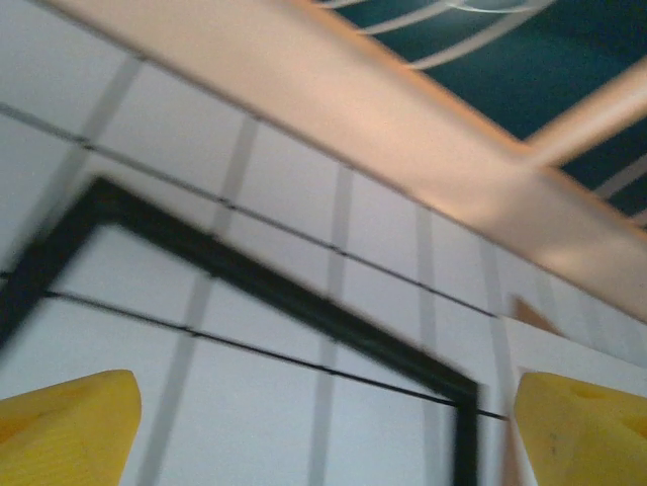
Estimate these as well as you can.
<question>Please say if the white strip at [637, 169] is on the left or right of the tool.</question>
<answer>Right</answer>
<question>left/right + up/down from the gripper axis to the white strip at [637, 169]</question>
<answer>0.288 meters right, 0.028 meters down</answer>
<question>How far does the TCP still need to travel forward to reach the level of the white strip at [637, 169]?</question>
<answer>Approx. 0.291 meters</answer>
